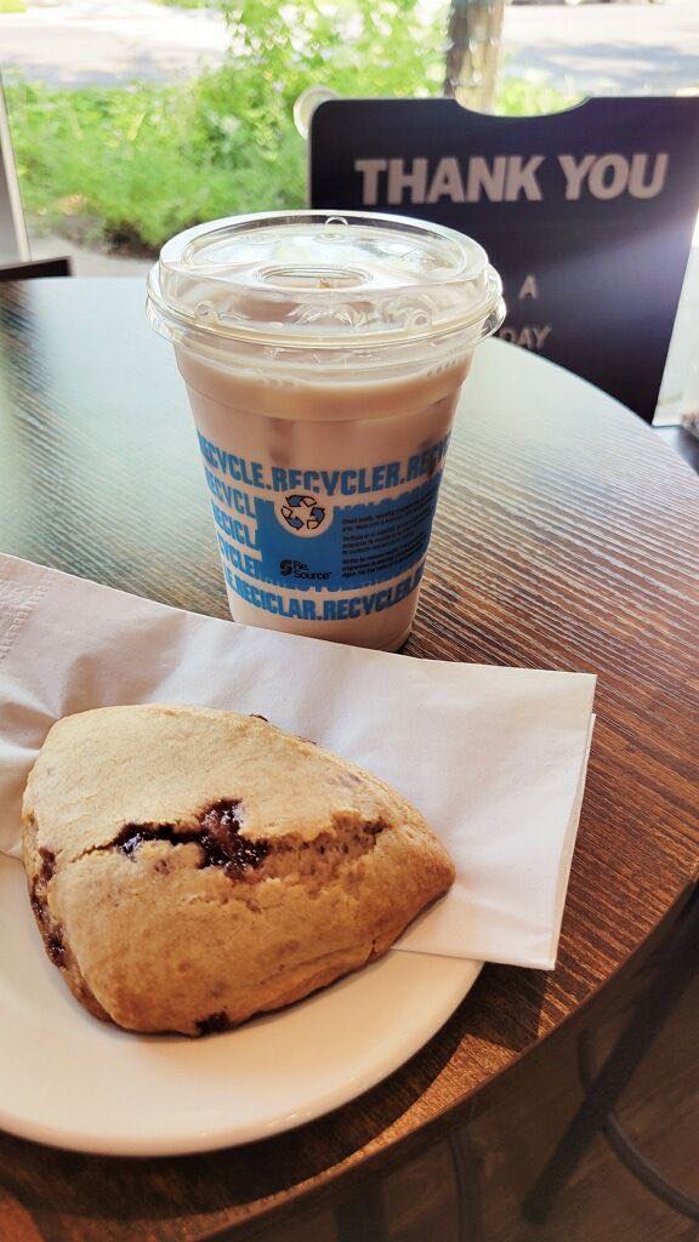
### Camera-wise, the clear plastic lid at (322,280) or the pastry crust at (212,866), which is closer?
That's the pastry crust.

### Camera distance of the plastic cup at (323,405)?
It's 34 cm away.

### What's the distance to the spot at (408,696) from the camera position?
I'd say 35 cm.

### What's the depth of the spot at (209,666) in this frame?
37 cm or so.

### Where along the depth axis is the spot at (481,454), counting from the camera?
53 cm or so.

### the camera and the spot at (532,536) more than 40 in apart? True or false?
False

